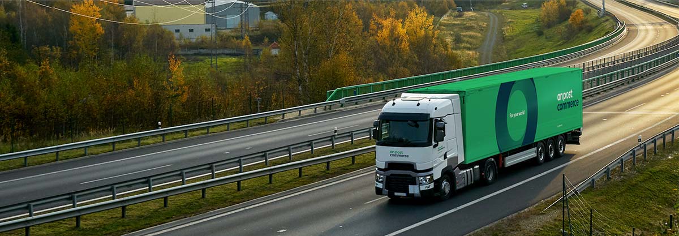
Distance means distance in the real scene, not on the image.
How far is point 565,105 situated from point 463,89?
7.75 meters

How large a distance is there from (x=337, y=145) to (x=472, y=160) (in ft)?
30.8

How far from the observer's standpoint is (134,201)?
66.8 ft

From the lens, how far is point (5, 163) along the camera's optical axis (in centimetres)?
2853

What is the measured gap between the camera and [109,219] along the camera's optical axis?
20.4m

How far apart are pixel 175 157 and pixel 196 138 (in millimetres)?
4621

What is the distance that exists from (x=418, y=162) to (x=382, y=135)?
1.37 meters

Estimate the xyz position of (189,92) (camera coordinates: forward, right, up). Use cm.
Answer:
(5556, -1122, 190)

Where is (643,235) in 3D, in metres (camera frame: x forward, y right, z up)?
(22.02, 8.98, -3.48)

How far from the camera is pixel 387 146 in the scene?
21500mm

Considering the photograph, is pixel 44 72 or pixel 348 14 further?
pixel 348 14

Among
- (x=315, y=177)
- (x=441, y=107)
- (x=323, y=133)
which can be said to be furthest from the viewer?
(x=323, y=133)

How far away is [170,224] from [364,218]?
17.2 feet

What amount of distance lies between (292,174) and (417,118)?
22.2 feet

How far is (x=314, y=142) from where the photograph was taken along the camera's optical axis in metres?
29.7

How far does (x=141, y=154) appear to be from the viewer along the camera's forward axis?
101ft

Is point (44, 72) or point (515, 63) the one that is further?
point (515, 63)

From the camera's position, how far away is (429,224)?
19641mm

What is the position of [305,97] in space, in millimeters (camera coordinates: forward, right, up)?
(57719, -2612, 1624)

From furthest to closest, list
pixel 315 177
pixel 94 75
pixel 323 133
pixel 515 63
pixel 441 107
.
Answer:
pixel 515 63
pixel 94 75
pixel 323 133
pixel 315 177
pixel 441 107

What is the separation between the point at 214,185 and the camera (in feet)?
74.5

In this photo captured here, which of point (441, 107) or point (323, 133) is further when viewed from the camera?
point (323, 133)

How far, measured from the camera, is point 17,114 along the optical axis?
1581 inches
